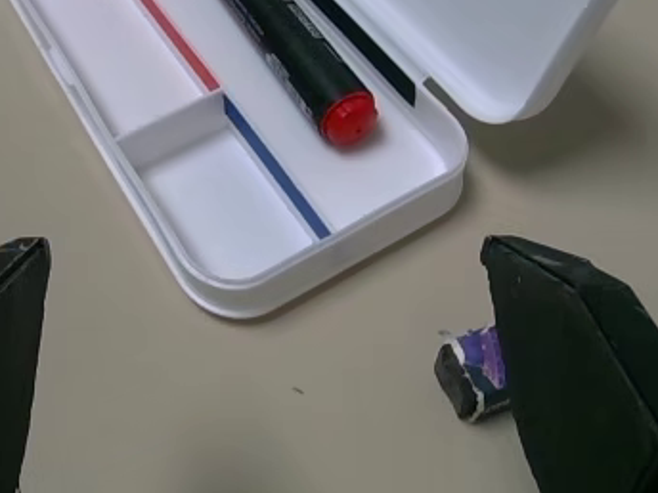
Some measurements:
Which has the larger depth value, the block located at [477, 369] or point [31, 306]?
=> block located at [477, 369]
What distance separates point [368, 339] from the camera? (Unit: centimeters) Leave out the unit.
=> 18.8
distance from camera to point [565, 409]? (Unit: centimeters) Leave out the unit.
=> 10.0
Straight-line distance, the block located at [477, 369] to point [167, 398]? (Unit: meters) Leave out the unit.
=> 0.072
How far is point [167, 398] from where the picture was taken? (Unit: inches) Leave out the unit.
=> 7.0
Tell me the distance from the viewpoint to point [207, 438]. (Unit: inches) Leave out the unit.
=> 6.8
